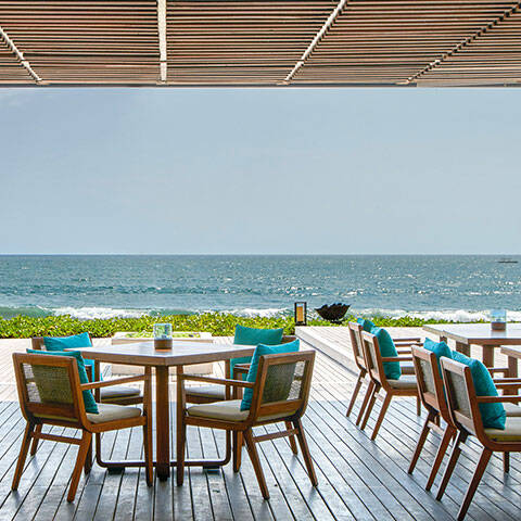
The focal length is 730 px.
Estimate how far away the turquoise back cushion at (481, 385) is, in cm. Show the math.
Edge pixels: (465, 354), (501, 430)
Physical size ~ 39.9 cm
Apparent size = sqrt((501 - 465)**2 + (430 - 354)**2) = 84 px
Distance = focal length * physical size / apparent size = 730 * 39.9 / 84 = 346.8 cm
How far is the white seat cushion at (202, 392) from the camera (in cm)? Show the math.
Edge pixels: (185, 394), (226, 392)
Physical size ~ 26.4 cm
Apparent size = sqrt((226 - 185)**2 + (394 - 392)**2) = 41 px
Distance = focal length * physical size / apparent size = 730 * 26.4 / 41 = 470.0 cm
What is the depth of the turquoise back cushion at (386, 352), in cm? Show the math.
Edge pixels: (379, 328), (396, 379)
Physical size ~ 38.3 cm
Apparent size = sqrt((396 - 379)**2 + (379 - 328)**2) = 54 px
Distance = focal length * physical size / apparent size = 730 * 38.3 / 54 = 517.8 cm
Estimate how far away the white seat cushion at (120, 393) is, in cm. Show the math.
Edge pixels: (99, 392), (141, 390)
Physical size ~ 26.8 cm
Apparent size = sqrt((141 - 99)**2 + (392 - 390)**2) = 42 px
Distance = focal length * physical size / apparent size = 730 * 26.8 / 42 = 465.8 cm
